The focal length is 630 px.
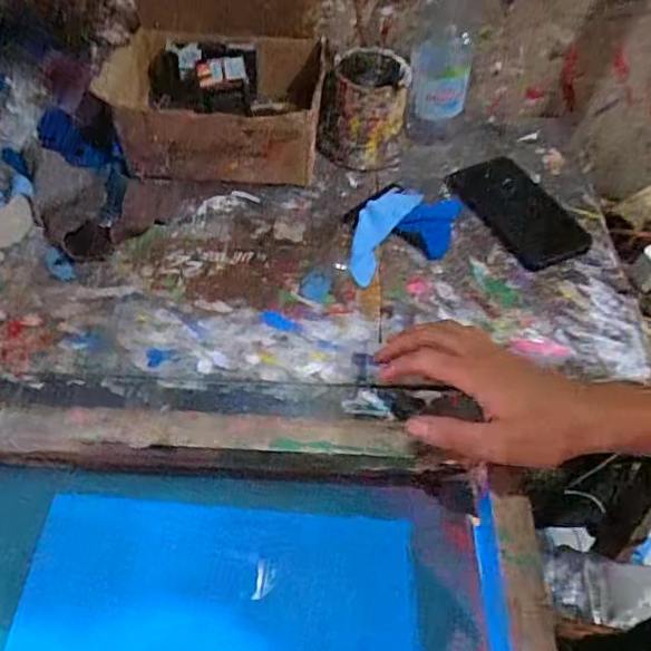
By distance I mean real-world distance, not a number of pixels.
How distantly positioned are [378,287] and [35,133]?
1.229 ft

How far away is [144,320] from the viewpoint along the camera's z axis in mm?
553

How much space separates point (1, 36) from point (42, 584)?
51.2 cm

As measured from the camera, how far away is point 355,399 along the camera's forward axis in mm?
516

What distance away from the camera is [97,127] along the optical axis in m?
0.63

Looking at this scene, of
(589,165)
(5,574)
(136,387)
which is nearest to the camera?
(5,574)

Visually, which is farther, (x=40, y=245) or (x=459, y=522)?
(x=40, y=245)

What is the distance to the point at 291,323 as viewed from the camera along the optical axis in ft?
1.83

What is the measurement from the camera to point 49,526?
1.446ft

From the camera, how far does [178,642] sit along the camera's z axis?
40.8 cm

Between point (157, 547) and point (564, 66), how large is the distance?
66.6 cm

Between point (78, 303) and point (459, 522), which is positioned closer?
point (459, 522)

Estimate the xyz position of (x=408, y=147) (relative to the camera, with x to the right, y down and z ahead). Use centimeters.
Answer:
(9.1, -19.6, 68.9)

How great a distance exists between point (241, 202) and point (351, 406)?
0.826 feet

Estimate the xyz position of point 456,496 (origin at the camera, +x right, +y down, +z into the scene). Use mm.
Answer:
(96, 126, 460)

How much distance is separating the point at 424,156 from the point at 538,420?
0.37 m

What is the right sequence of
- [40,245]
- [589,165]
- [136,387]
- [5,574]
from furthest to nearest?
[589,165] > [40,245] > [136,387] > [5,574]

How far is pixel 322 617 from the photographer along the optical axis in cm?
42.4

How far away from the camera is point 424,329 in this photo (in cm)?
46.2

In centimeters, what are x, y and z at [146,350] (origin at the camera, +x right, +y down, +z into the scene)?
(-15.3, 2.1, 53.6)

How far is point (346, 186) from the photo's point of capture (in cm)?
66.5

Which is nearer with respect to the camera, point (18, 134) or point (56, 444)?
point (56, 444)

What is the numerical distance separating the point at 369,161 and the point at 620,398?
1.204 ft
